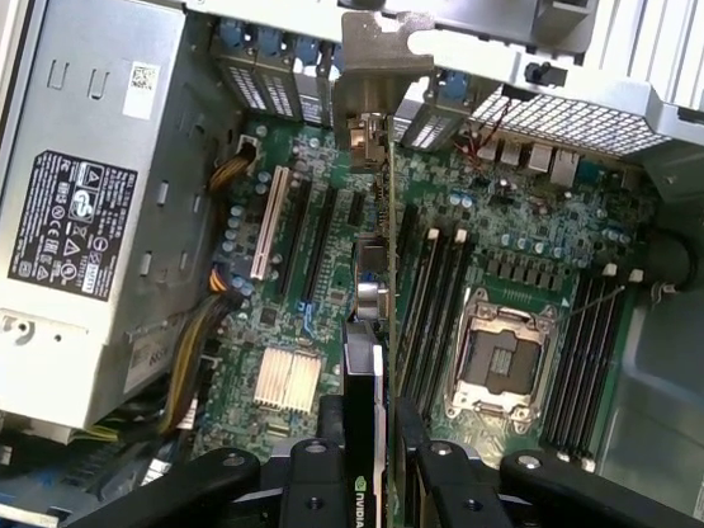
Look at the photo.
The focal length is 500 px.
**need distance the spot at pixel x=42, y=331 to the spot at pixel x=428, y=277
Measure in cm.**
Straight line: 25.4 centimetres.

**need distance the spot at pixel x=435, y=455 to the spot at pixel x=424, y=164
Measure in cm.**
Straight line: 29.4 centimetres.

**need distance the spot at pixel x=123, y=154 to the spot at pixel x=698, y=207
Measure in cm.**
Straight line: 34.8 centimetres.

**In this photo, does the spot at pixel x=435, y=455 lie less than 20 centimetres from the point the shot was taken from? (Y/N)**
Y

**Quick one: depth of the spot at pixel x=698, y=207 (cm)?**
Roughly 33.1 centimetres from the viewpoint.

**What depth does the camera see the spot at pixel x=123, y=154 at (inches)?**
About 9.2 inches.

